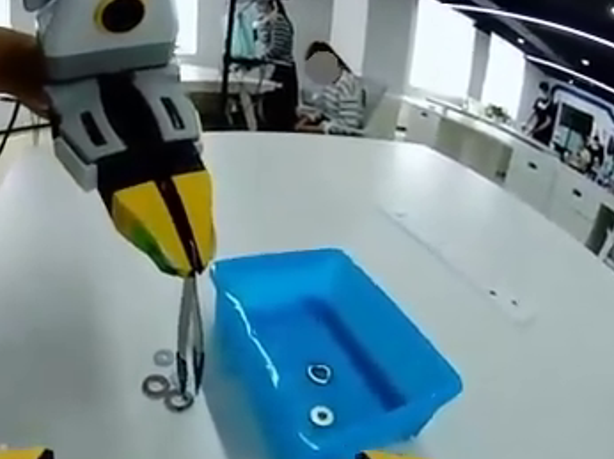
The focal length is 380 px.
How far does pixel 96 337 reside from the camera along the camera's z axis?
24.6cm

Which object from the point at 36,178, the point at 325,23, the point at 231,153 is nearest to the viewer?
the point at 36,178

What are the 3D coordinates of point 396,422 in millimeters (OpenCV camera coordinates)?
(54, 100, 181)

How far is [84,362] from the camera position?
0.727 ft

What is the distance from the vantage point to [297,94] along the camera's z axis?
2550 mm

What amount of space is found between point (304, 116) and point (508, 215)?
80.45 inches

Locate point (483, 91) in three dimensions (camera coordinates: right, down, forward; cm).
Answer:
(294.7, -225.8, 530.5)

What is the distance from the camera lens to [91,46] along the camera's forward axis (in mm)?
157

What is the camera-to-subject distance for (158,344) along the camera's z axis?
257 mm

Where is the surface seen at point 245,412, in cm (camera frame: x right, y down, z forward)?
(-3.6, 11.9, 22.2)

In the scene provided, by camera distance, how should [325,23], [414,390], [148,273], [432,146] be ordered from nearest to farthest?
1. [414,390]
2. [148,273]
3. [432,146]
4. [325,23]

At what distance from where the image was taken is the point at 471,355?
1.064 feet

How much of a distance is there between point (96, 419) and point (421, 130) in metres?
3.348

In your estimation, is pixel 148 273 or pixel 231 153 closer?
pixel 148 273

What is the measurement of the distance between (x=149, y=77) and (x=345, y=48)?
4.437m

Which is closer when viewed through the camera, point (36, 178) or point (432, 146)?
point (36, 178)

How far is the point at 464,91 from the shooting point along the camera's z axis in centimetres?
515.4

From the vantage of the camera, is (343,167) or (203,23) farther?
(203,23)

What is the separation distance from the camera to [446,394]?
20.4cm

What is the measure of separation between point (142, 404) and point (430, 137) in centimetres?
322.5

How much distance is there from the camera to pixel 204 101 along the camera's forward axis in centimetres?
265.8

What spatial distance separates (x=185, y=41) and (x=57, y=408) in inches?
171.27

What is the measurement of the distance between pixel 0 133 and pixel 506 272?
4.751 metres
